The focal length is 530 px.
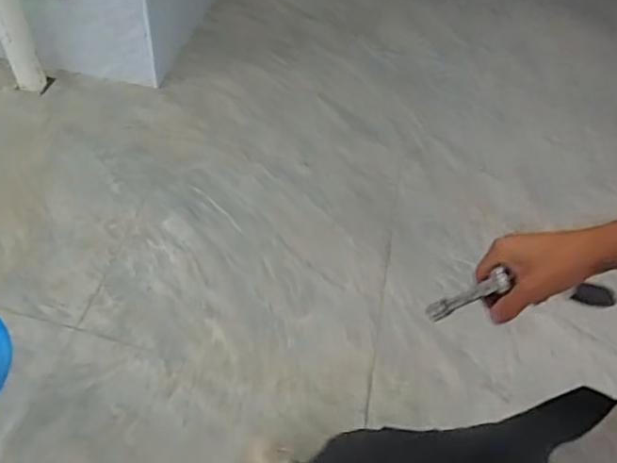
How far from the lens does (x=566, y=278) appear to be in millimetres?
502

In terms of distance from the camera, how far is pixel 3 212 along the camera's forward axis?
1560 millimetres

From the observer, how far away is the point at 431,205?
1.836 meters

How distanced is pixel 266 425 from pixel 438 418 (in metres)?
0.434

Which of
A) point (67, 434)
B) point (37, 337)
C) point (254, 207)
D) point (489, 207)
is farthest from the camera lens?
point (489, 207)

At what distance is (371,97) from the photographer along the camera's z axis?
2144 mm

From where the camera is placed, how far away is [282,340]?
1421mm

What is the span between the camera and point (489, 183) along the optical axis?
76.18 inches

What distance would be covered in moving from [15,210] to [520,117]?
196.1 cm

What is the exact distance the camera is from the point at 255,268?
5.105 ft

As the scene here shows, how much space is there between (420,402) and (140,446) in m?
0.699

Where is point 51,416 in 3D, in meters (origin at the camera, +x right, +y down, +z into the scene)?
(-0.610, 0.436, 1.238)

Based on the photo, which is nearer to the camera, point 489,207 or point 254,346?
point 254,346

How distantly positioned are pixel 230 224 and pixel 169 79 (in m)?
0.781

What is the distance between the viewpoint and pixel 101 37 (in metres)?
1.893

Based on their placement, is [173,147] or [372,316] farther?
[173,147]

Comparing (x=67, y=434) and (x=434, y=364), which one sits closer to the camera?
(x=67, y=434)

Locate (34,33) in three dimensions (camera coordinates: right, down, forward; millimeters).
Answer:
(-1030, -743, 1852)

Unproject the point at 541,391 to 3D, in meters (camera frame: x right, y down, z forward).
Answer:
(0.596, 0.409, 1.489)

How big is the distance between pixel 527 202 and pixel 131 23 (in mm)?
1560

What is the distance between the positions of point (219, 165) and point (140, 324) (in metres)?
0.628

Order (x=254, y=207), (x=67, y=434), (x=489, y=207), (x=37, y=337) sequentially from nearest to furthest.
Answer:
(x=67, y=434)
(x=37, y=337)
(x=254, y=207)
(x=489, y=207)

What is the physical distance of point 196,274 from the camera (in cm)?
153.7
